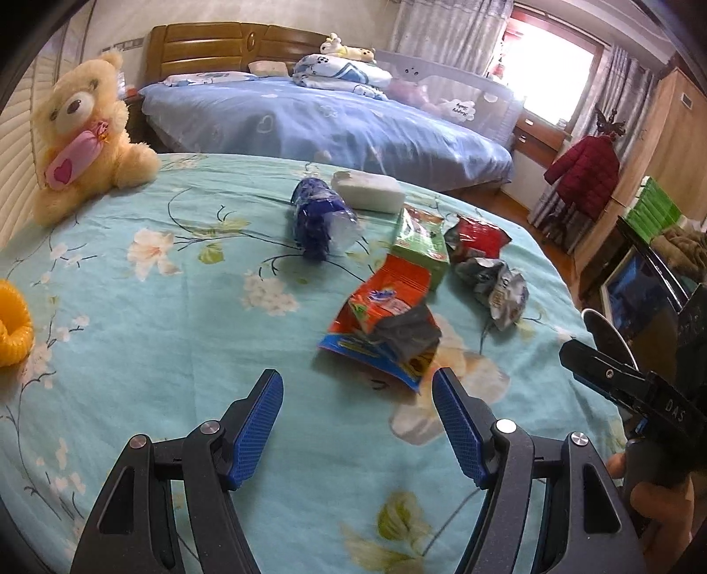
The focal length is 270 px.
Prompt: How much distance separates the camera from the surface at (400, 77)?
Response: 1.660 m

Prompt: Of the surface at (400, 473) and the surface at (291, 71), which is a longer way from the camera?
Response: the surface at (291, 71)

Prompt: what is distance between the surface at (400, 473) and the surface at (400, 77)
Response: 2.474 m

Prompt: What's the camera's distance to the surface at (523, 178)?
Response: 2.077 m

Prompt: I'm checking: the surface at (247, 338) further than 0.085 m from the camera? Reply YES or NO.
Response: YES

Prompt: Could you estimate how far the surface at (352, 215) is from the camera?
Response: 0.204 m

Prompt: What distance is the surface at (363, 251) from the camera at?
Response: 0.251 m

